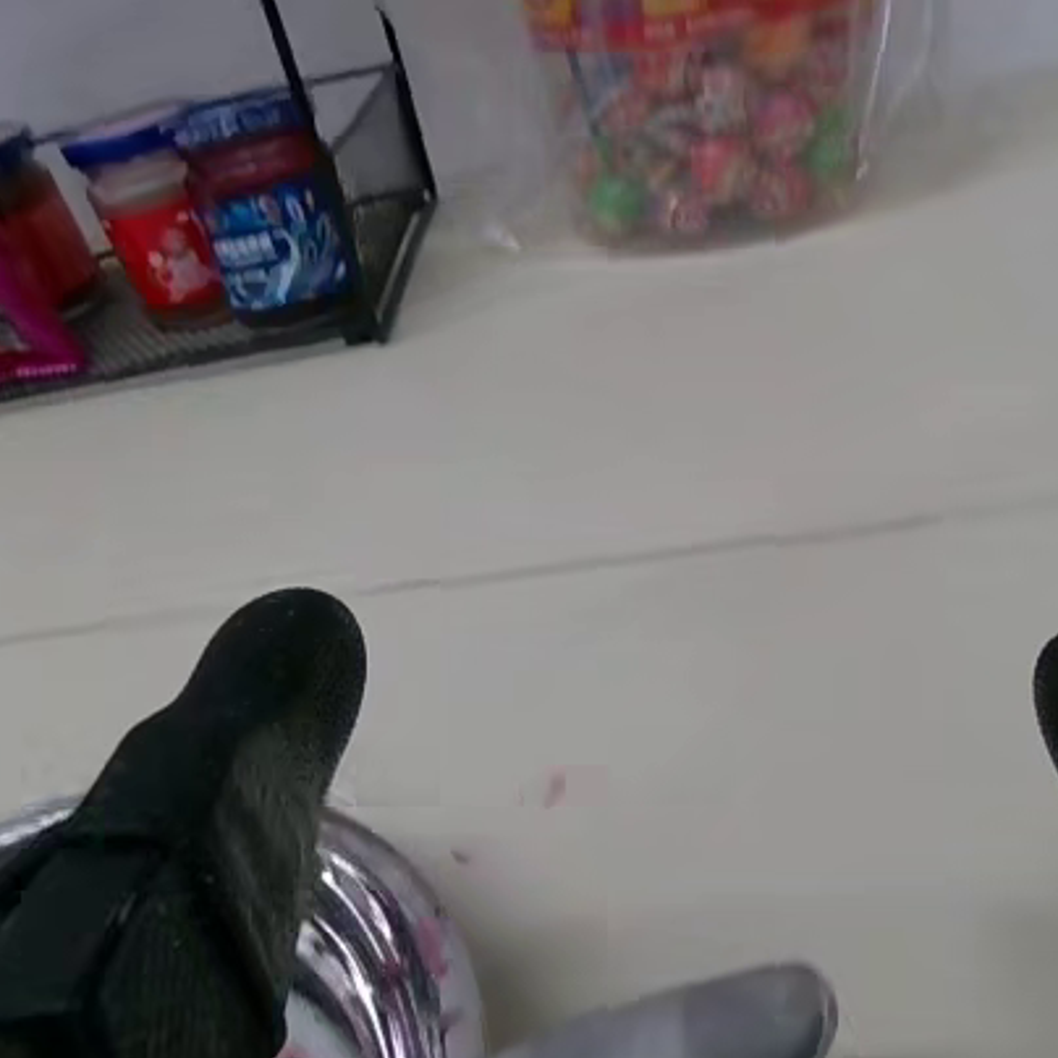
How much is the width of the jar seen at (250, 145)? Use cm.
4.9
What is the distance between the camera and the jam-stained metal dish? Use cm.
14.6
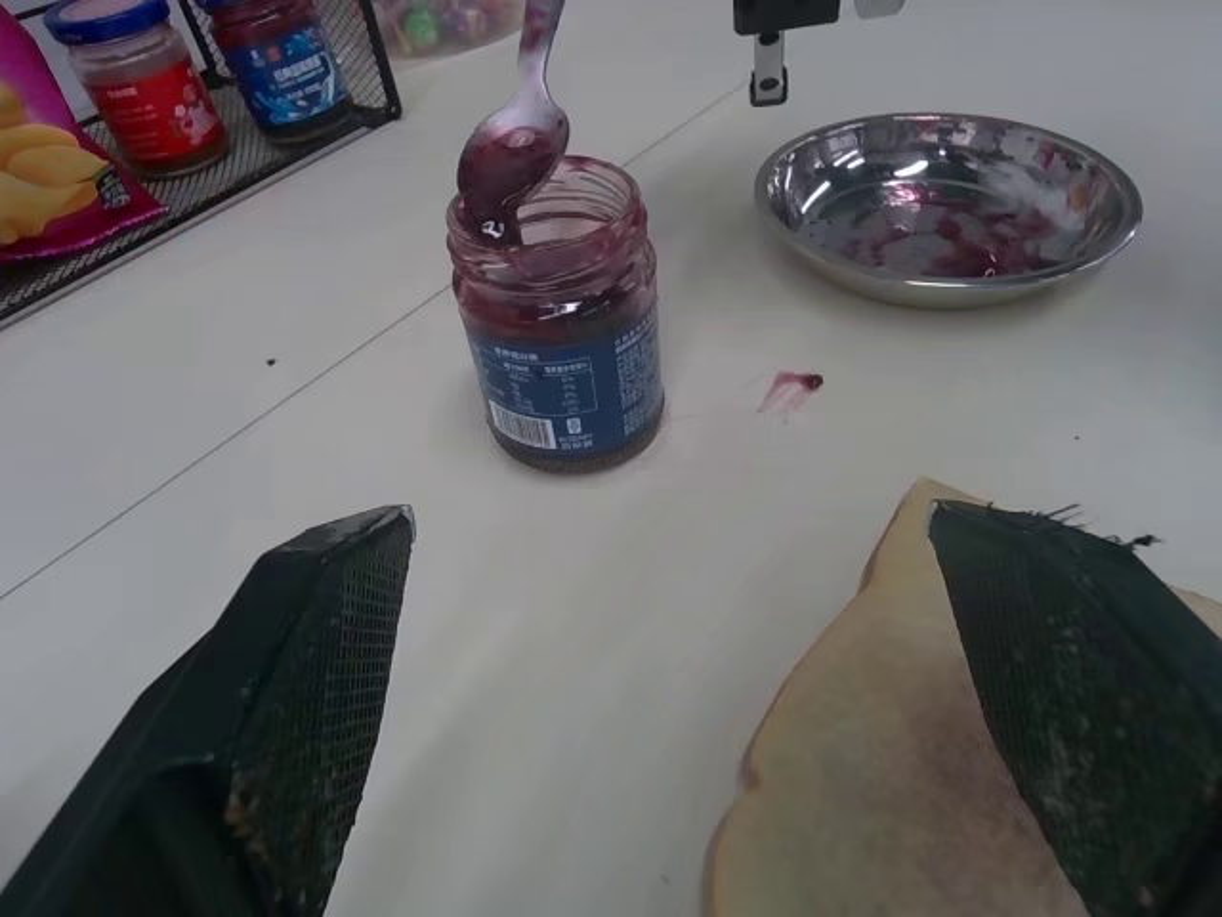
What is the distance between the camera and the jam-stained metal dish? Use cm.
32.3
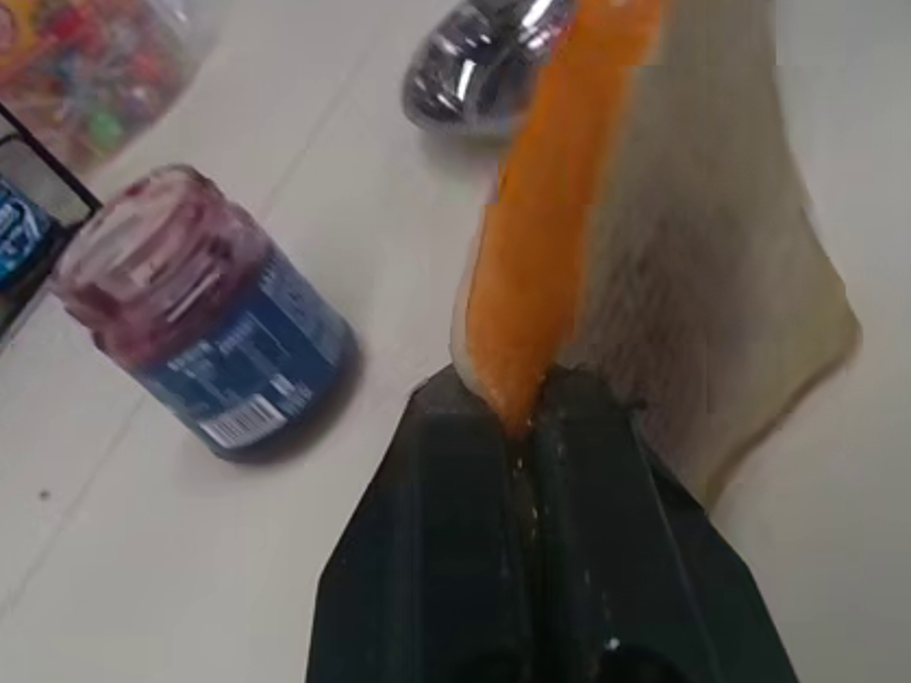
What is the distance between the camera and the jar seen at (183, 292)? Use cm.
22.5
